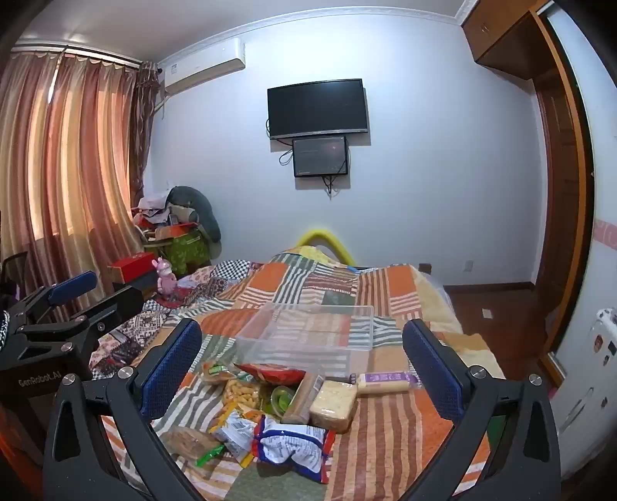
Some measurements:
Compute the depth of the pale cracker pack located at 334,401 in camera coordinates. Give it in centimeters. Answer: Close to 29.8 cm.
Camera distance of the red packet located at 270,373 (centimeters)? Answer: Approximately 32.4 cm.
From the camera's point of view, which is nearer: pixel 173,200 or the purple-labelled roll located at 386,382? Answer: Closer: the purple-labelled roll located at 386,382
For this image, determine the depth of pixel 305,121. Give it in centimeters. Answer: The camera is 153.5 cm from pixel 305,121.
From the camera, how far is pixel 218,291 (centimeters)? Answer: It's about 124.6 cm away.
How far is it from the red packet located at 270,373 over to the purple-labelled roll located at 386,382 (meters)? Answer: Close to 0.191 m.
